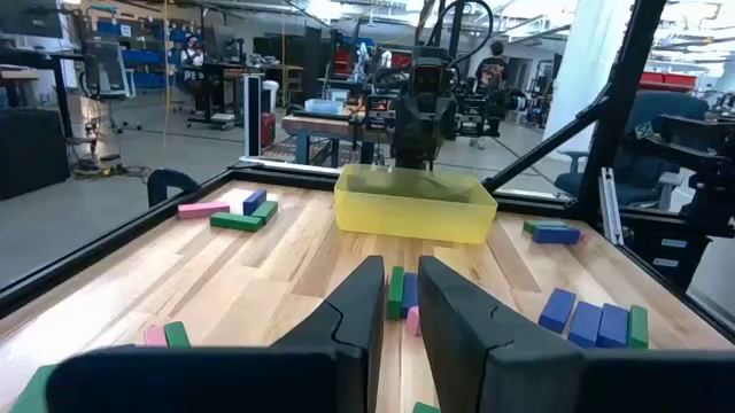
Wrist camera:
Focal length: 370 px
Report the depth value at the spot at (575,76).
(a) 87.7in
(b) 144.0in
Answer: (b)
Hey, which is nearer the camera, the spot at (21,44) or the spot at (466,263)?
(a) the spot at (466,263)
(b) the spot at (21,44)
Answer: (a)
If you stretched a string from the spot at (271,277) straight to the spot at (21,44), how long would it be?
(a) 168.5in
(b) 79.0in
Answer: (a)
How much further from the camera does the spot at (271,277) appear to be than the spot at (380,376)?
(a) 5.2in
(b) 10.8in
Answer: (a)
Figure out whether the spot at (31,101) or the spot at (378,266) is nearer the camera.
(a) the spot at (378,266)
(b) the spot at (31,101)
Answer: (a)
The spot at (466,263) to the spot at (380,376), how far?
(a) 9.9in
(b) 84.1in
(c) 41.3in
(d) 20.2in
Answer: (a)
